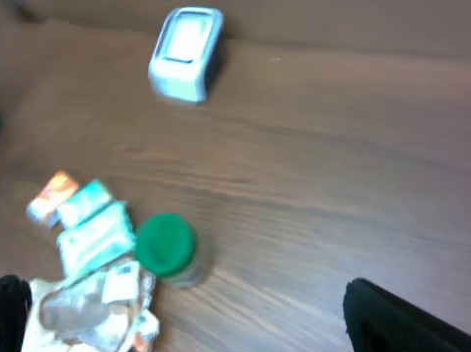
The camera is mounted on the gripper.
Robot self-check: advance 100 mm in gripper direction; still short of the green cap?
yep
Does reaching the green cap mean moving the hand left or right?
left
